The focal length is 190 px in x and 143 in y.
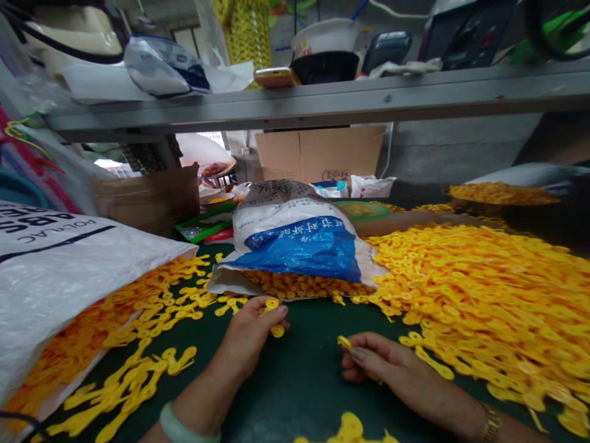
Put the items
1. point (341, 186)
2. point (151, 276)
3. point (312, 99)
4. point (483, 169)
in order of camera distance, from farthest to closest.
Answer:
point (483, 169) → point (341, 186) → point (151, 276) → point (312, 99)

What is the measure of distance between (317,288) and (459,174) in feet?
8.09

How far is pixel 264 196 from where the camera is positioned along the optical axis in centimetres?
59.7

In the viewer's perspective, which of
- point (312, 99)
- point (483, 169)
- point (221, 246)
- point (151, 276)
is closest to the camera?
point (312, 99)

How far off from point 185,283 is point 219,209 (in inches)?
16.51

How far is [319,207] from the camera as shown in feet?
1.56

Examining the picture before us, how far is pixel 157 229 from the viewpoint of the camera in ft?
2.00

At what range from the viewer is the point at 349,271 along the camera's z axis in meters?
0.38

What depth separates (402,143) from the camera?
6.826 feet

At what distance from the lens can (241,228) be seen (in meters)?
0.52

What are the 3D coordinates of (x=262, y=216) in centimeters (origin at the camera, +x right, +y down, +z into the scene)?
(-9.0, -2.0, 52.4)

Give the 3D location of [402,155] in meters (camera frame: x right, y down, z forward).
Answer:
(1.152, -0.958, 2.168)

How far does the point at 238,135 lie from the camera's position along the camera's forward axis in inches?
87.31

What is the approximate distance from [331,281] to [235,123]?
665 mm

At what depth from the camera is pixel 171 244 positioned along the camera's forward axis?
47.6 centimetres

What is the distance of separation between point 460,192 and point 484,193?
0.08 m

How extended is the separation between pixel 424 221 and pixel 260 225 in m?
0.54

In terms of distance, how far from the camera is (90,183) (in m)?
0.42

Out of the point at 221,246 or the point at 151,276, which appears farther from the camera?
the point at 221,246

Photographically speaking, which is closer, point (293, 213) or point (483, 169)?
point (293, 213)

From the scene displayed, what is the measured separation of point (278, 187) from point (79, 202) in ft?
1.71

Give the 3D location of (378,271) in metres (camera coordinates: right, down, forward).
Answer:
(0.186, 0.150, 0.449)
